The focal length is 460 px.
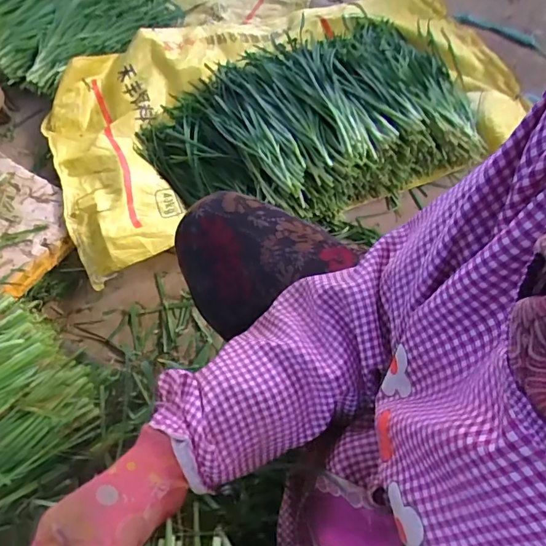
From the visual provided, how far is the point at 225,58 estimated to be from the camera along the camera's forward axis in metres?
1.056

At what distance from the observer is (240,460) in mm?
346

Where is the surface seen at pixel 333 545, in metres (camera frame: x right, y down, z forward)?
(0.044, 0.199, 0.333)

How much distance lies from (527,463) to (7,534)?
0.527 m

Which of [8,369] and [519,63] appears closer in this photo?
[8,369]

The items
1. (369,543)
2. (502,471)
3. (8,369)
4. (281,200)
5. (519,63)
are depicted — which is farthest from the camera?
(519,63)

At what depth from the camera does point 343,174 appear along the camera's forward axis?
774mm

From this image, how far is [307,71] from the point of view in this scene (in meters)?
0.881

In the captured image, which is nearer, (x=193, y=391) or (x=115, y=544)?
(x=115, y=544)

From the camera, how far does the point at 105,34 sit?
1041 mm

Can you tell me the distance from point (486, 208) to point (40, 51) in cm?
104.2

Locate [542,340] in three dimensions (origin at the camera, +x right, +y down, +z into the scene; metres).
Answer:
(0.097, 0.024, 0.164)

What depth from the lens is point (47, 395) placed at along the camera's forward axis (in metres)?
0.502

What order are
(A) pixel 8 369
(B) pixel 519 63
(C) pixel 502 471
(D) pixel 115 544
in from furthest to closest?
(B) pixel 519 63 → (A) pixel 8 369 → (D) pixel 115 544 → (C) pixel 502 471

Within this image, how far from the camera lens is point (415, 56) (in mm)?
986

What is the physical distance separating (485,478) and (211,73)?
3.159 ft

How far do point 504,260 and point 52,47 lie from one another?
3.468ft

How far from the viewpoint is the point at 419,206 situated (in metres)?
0.883

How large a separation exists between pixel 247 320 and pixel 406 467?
0.762 feet

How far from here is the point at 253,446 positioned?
35.2 centimetres

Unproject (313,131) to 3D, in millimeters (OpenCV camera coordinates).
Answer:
(69, -237, 766)

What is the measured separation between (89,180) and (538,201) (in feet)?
2.713

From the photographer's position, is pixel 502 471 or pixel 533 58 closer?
pixel 502 471
